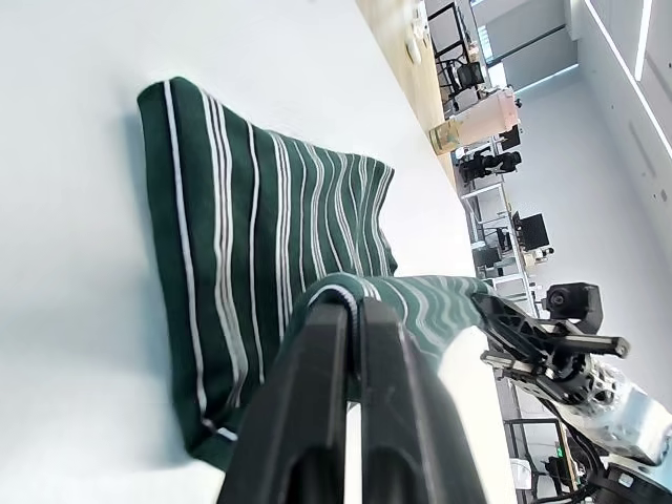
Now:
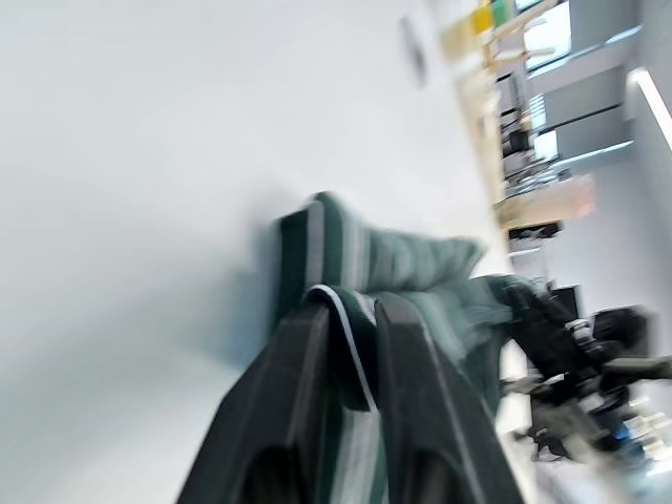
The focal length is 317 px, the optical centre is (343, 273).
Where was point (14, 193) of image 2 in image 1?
out of view
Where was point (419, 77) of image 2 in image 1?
out of view
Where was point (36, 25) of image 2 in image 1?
out of view
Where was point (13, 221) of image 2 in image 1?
out of view
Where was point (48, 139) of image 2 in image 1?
out of view
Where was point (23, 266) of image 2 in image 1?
out of view
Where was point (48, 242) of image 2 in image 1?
out of view
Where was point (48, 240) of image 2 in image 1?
out of view
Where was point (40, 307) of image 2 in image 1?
out of view
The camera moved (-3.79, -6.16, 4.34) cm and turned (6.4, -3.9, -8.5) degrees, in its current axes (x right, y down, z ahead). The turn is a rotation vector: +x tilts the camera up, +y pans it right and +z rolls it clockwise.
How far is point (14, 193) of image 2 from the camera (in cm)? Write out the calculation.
In image 1: out of view, so can't triangulate
Depth by eye ~ 6.4 cm
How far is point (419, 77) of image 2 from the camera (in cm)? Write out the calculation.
In image 1: out of view, so can't triangulate
Depth by eye ~ 32.8 cm
